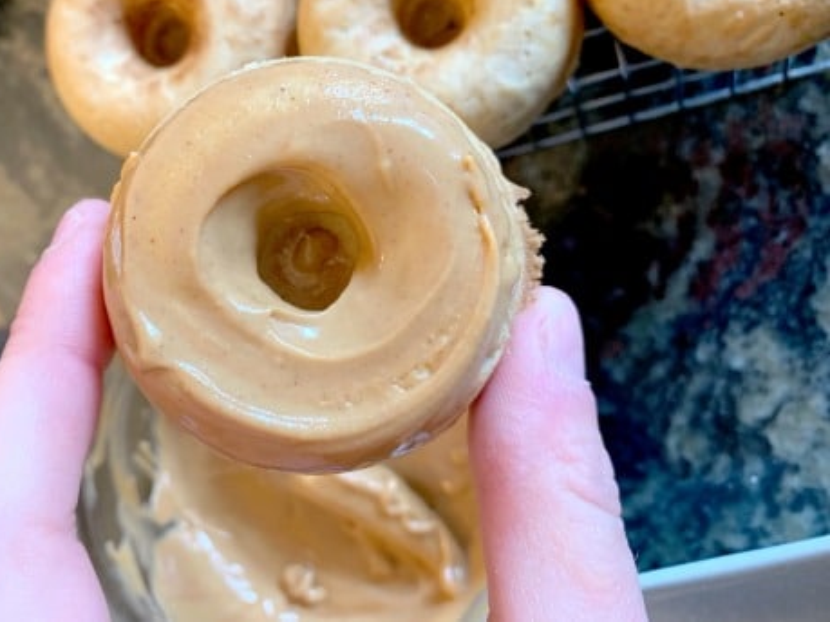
Query: Work out how far pixel (534, 503) is from the camera's viewpoint. Roughly is fine. Spell it out.
Result: Twelve inches
Query: Between pixel (438, 472) and pixel (320, 371), what's closest to the camera?
Result: Pixel (320, 371)
Query: How far does the camera sit from the donut @ (313, 264)? Roughly is fine. Spell it out.
Result: Twelve inches
Query: How far back from the lens is pixel (69, 398)? Roughly is fine. Spell it out.
Result: Twelve inches
Query: dist pixel (320, 371) to the donut @ (313, 264)? Roughly is fine. Spell it out.
Result: One inch
